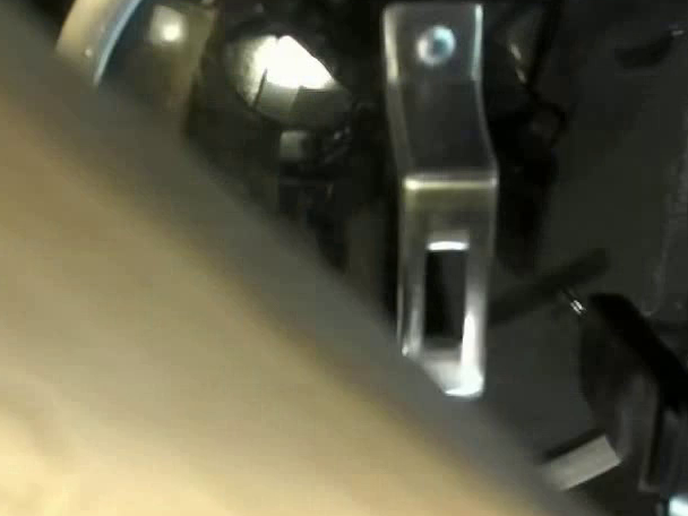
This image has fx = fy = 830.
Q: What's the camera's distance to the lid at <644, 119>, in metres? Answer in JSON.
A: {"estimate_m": 0.189}
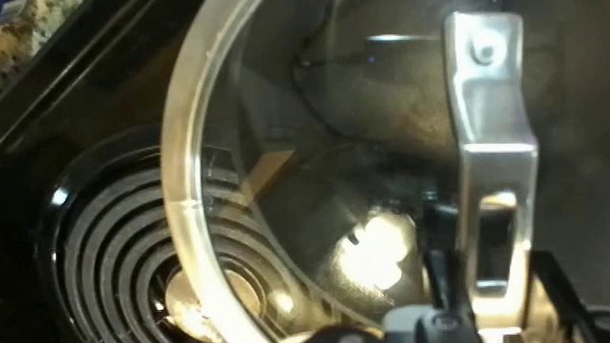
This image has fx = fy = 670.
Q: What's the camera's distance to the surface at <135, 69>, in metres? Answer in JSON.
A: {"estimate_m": 0.378}
